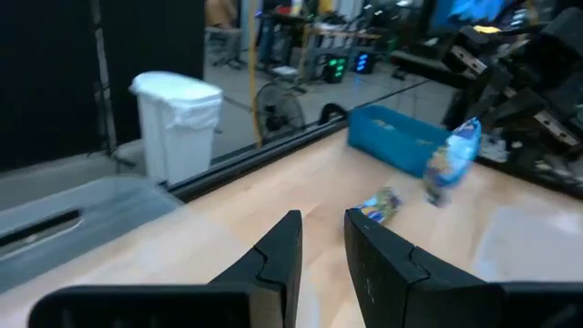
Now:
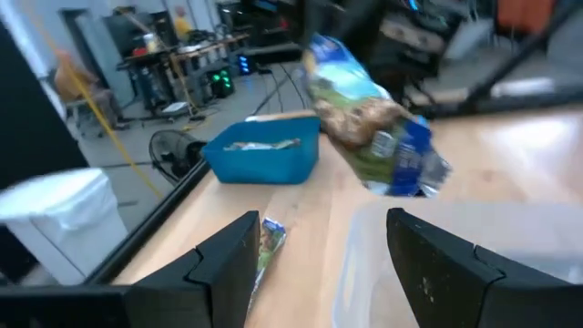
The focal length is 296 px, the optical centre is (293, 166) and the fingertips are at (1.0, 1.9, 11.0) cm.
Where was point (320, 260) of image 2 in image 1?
[428, 236]
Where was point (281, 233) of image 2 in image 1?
[399, 203]
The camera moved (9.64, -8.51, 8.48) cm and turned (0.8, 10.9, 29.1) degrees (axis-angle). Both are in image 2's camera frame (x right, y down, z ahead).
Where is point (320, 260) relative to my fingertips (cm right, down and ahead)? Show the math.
In image 1: (428, 236)
Lens distortion: small
Without the rotation = (428, 236) rotated by (-0.8, -10.9, -29.1) degrees = (383, 179)
Disparity in y = 179 - 260 = -81 px
Pixels from centre = 179 - 166 = 13 px
Depth = (focal length * move down - pixels from centre * move ahead) / disparity = (296 * (-8.51) - 13 * 8.48) / (-81) = (-2518.96 - 110.24) / (-81) = -2629.2 / (-81) = 32.5 cm
Right of the camera = (x - centre x) * depth / focal length = (320 - 293) * 32.5 / 296 = 3.0 cm
Down from the camera = (y - centre y) * depth / focal length = (260 - 166) * 32.5 / 296 = 10.3 cm
Offset = (right, down, depth) - fingertips = (3.0, 10.3, 32.5) - (1.0, 1.9, 11.0) = (2.0, 8.4, 21.5) cm
If I closed now, would that point be between the fingertips? no
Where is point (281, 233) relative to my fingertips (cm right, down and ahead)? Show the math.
In image 1: (399, 203)
Lens distortion: small
Without the rotation = (399, 203) rotated by (-0.8, -10.9, -29.1) degrees = (346, 165)
Disparity in y = 165 - 233 = -68 px
Pixels from centre = 165 - 166 = -1 px
Depth = (focal length * move down - pixels from centre * move ahead) / disparity = (296 * (-8.51) - (-1) * 8.48) / (-68) = (-2518.96 - (-8.48)) / (-68) = -2510.48 / (-68) = 36.9 cm
Right of the camera = (x - centre x) * depth / focal length = (281 - 293) * 36.9 / 296 = -1.5 cm
Down from the camera = (y - centre y) * depth / focal length = (233 - 166) * 36.9 / 296 = 8.4 cm
Offset = (right, down, depth) - fingertips = (-1.5, 8.4, 36.9) - (1.0, 1.9, 11.0) = (-2.5, 6.5, 25.9) cm
If I closed now, would that point be between the fingertips? no
